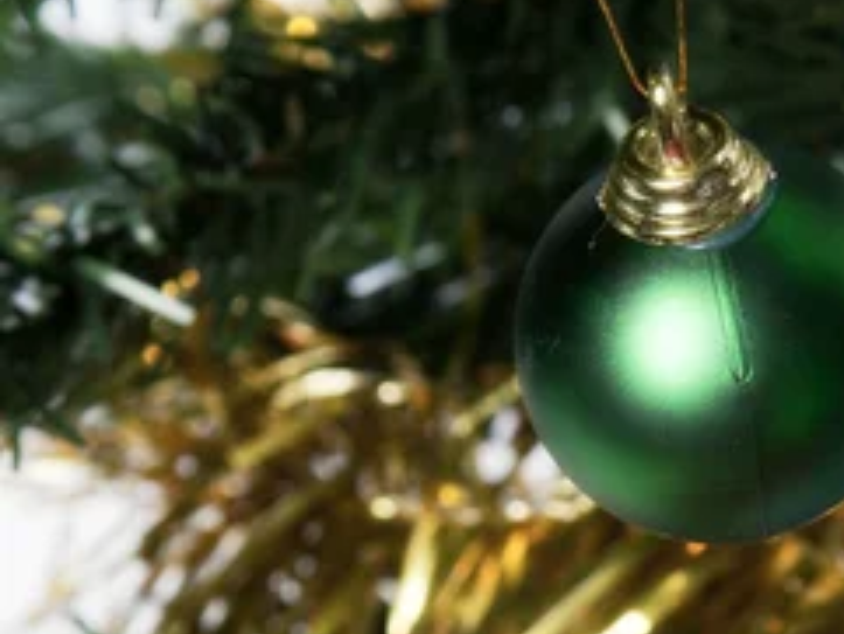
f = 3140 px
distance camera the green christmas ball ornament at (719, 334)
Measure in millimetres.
Roughly 389mm from the viewpoint.
